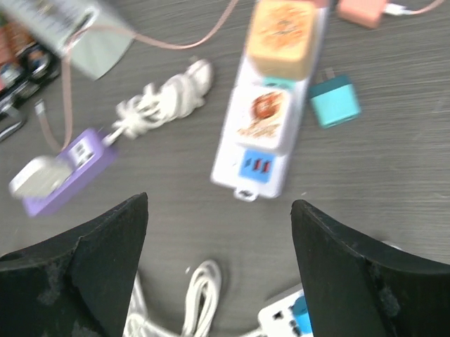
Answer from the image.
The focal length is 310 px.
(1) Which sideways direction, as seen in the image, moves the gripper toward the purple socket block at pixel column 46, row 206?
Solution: left
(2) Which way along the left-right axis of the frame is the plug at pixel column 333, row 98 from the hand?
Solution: right
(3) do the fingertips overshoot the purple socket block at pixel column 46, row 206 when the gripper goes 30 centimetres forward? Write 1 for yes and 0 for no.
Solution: 1
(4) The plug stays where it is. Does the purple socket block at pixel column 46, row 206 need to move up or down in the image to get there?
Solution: up
